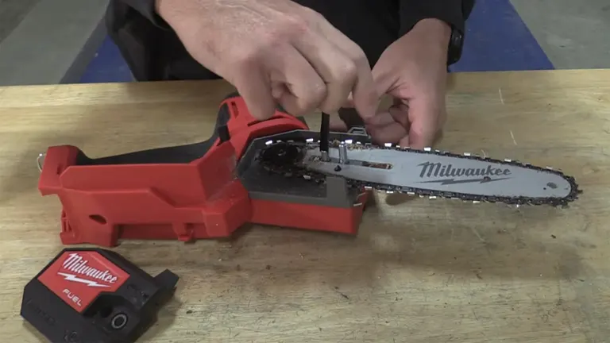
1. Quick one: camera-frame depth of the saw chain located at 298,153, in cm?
65.4
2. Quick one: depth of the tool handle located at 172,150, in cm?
66.4
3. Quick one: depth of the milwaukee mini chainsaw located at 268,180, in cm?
65.2
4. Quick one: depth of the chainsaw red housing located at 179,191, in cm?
63.2
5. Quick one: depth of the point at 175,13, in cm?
65.6
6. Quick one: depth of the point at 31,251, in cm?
65.8
